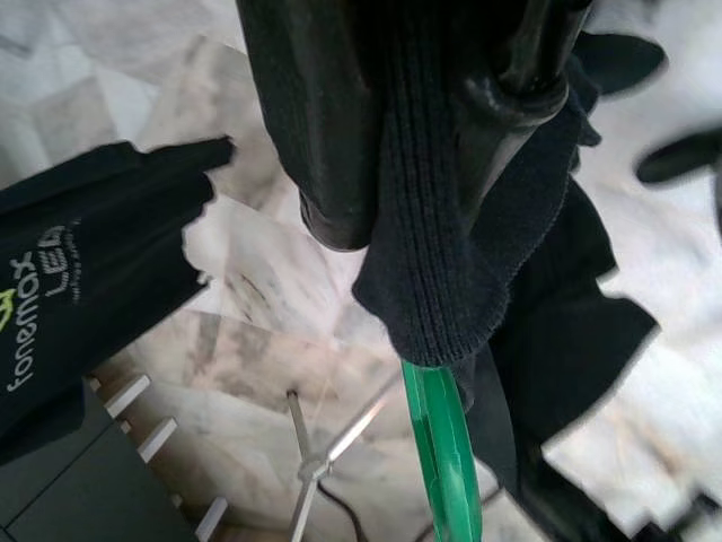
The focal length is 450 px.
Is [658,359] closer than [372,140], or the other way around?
[372,140]

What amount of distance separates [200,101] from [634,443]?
4.014 ft

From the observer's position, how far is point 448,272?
0.206 feet

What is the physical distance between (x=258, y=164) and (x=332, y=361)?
519 millimetres

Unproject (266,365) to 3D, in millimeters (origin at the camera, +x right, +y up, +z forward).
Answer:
(-253, -239, 1231)

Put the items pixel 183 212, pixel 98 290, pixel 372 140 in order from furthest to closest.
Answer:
pixel 183 212
pixel 98 290
pixel 372 140

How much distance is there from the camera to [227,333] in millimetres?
1220

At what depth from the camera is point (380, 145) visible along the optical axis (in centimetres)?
6.2

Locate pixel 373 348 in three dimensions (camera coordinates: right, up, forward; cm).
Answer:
(3.6, -17.0, 108.9)

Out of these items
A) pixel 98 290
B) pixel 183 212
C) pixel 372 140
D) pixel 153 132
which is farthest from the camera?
pixel 153 132

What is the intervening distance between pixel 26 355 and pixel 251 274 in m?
0.541

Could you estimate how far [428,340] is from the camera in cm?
6.6

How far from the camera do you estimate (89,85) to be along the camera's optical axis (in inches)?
39.22

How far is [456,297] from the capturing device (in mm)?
64

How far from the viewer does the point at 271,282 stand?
108.7 cm

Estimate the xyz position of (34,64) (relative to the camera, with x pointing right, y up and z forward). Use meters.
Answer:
(-0.740, 0.485, 1.017)

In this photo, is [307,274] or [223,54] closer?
[223,54]

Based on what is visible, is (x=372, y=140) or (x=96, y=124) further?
(x=96, y=124)

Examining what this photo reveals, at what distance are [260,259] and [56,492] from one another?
73.0cm

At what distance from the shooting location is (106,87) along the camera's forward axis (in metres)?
0.986

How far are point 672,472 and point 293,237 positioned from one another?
1025 mm

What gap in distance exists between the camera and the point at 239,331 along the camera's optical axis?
3.940 feet

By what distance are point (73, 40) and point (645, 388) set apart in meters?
1.427
